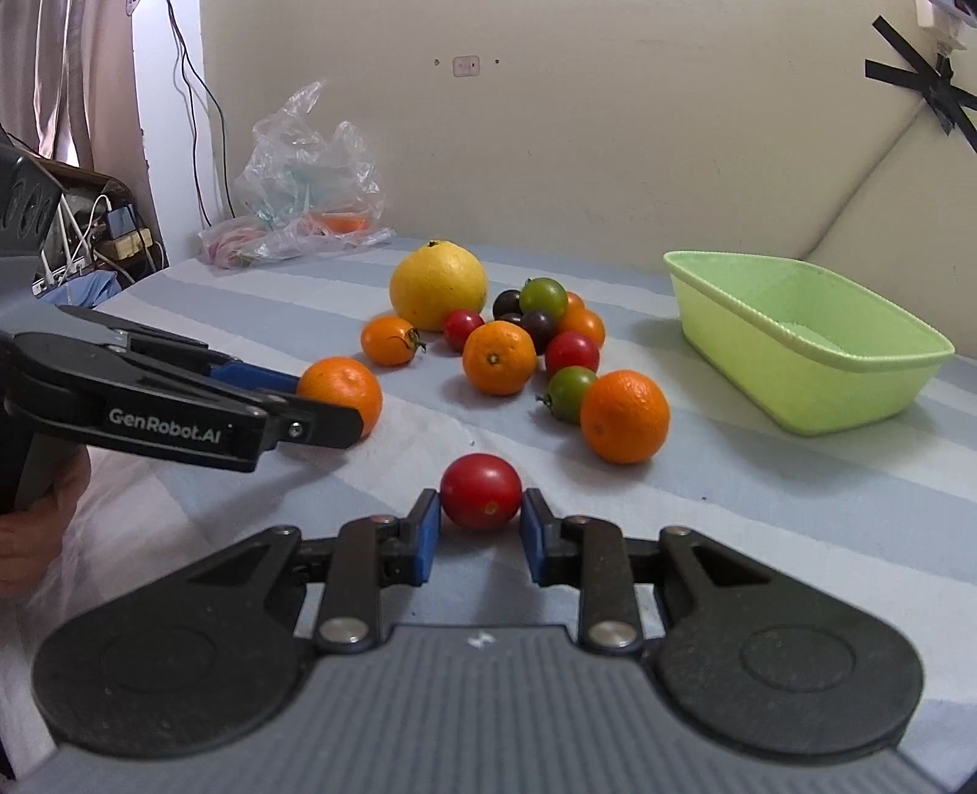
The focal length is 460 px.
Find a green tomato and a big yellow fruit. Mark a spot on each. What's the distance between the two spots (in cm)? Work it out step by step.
Green tomato: at (568, 387), depth: about 20.7 cm
Big yellow fruit: at (439, 280), depth: about 26.5 cm
Gap in the image plane: about 9.2 cm
Depth gap = 26.5 - 20.7 = 5.8 cm
Total distance = sqrt(gap in the image plane^2 + depth gap^2) = sqrt(9.2^2 + 5.8^2) = 10.9 cm
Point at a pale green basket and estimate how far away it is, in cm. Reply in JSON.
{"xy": [829, 356], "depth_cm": 15.5}
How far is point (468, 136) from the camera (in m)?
0.426
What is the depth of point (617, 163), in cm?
37.2
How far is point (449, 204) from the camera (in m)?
0.483
